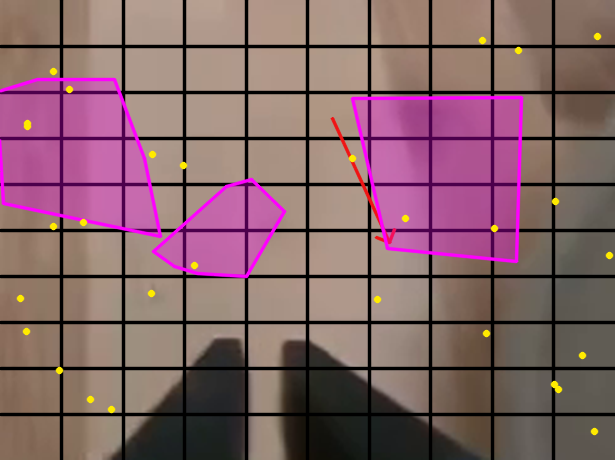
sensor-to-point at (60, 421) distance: 18cm.
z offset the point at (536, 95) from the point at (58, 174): 4cm.
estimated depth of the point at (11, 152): 21cm.
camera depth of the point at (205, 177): 22cm.
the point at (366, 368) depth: 20cm.
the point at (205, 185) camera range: 22cm.
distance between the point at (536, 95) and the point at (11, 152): 15cm.
